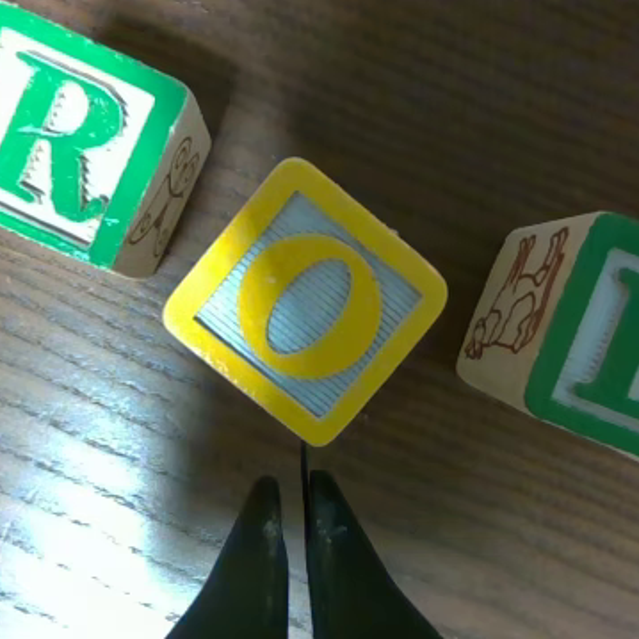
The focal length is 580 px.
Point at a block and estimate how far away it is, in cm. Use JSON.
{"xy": [305, 307], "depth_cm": 7.9}
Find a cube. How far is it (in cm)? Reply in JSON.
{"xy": [625, 326], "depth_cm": 7.9}
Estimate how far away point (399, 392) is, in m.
0.11
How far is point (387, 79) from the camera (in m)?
0.11
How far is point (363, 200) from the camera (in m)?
0.11
